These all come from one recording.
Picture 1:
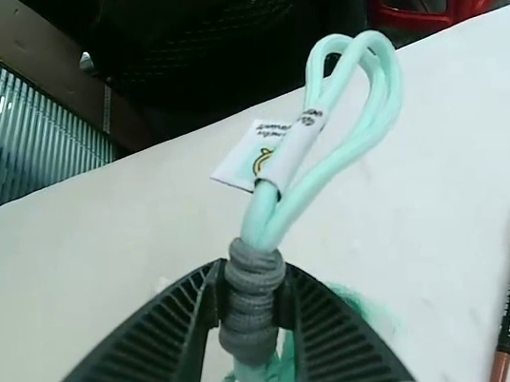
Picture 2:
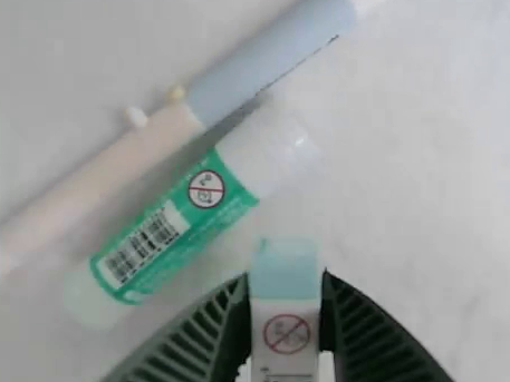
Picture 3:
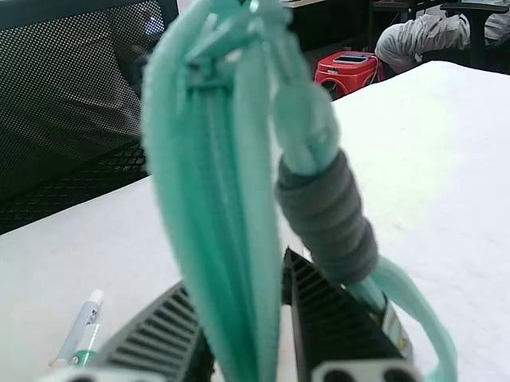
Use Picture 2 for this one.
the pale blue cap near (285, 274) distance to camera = 12 cm
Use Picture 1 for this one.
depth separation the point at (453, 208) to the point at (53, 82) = 100 cm
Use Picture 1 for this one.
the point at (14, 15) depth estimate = 131 cm
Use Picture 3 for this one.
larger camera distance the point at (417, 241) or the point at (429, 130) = the point at (429, 130)
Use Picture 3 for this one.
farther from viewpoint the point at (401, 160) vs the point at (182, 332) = the point at (401, 160)
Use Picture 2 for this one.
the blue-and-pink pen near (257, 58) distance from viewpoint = 14 cm
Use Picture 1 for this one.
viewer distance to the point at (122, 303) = 45 cm
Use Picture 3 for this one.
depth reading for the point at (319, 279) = 16 cm
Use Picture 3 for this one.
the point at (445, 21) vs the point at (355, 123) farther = the point at (445, 21)
